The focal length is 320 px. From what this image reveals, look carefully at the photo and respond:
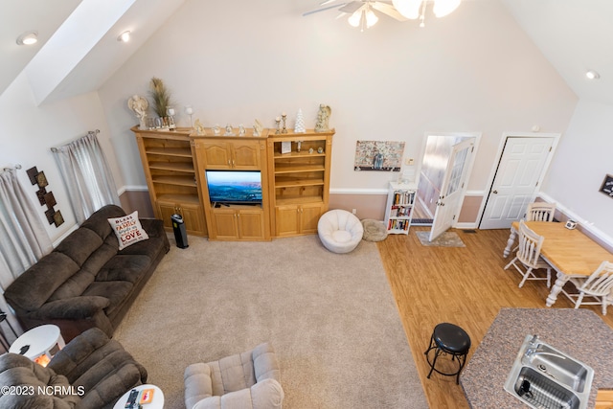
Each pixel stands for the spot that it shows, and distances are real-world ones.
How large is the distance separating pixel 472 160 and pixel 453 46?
202cm

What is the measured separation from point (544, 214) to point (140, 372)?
256 inches

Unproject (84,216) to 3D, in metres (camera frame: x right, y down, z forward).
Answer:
(-3.40, 0.19, 4.87)

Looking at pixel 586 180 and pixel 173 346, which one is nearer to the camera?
pixel 173 346

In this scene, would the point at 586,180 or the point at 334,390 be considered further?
the point at 586,180

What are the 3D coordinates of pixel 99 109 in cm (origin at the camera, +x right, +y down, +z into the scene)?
(-346, -158, 531)

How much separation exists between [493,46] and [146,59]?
214 inches

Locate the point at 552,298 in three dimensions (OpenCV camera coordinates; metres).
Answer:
(3.50, 1.34, 4.53)

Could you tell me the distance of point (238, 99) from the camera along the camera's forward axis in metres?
5.28

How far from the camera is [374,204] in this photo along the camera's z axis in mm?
6273

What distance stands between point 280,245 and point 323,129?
7.24 feet

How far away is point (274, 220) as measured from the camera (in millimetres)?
5848

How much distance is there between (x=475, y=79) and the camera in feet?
17.0

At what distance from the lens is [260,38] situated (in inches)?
191

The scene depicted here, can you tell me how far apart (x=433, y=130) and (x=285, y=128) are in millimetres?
2590

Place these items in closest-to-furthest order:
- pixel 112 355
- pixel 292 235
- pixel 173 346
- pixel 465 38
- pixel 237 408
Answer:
pixel 237 408 → pixel 112 355 → pixel 173 346 → pixel 465 38 → pixel 292 235

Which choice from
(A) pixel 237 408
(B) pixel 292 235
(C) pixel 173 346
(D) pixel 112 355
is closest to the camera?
(A) pixel 237 408

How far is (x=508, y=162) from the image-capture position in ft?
19.1

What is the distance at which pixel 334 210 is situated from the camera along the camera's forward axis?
5996 millimetres

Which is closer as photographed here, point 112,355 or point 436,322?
point 112,355

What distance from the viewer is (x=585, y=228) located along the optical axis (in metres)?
5.06

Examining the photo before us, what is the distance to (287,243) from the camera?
589 centimetres

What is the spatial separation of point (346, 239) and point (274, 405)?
3380mm
